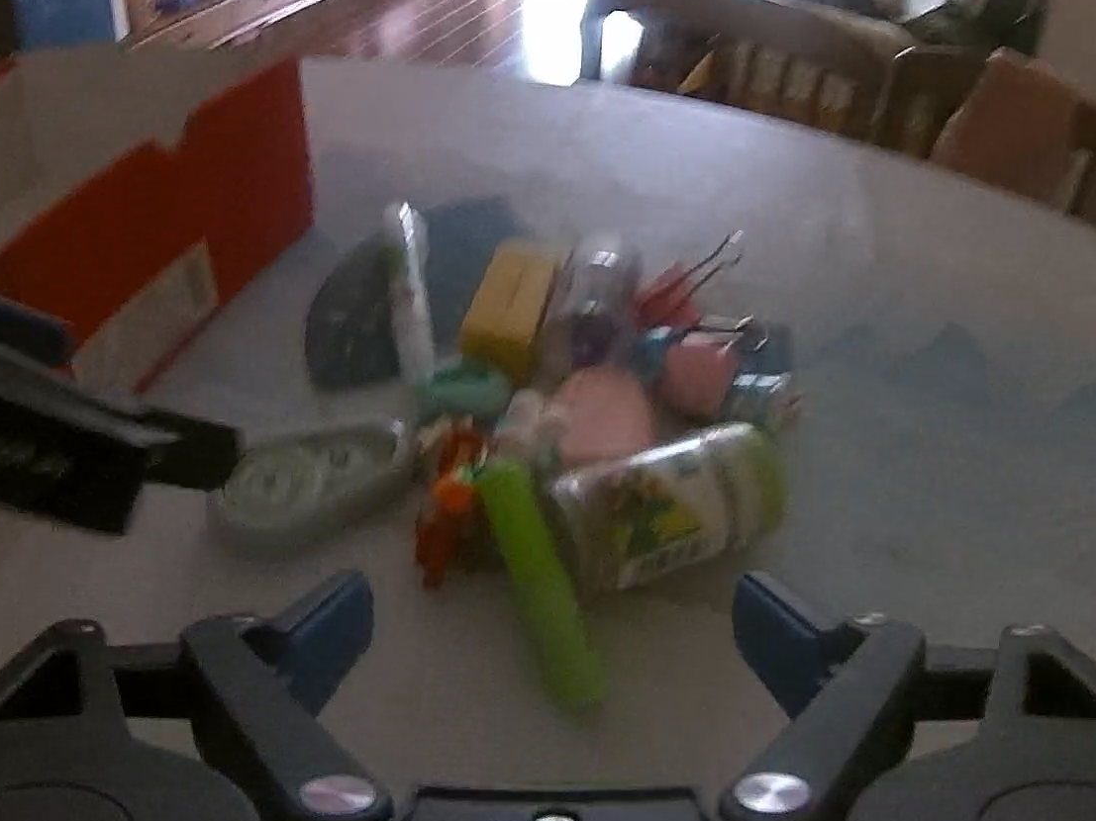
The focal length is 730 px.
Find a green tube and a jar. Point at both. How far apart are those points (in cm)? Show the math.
Green tube: pixel (543, 591), depth ≈ 23.1 cm
Jar: pixel (685, 501), depth ≈ 23.6 cm
Offset across the image ≈ 5.5 cm
Depth offset = 23.6 − 23.1 = 0.5 cm
Straight-line distance = √(offset across the image² + depth offset²) = √(5.5² + 0.5²) = 5.5 cm
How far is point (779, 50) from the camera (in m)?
0.869
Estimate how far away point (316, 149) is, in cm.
49.7
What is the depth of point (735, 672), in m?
0.241
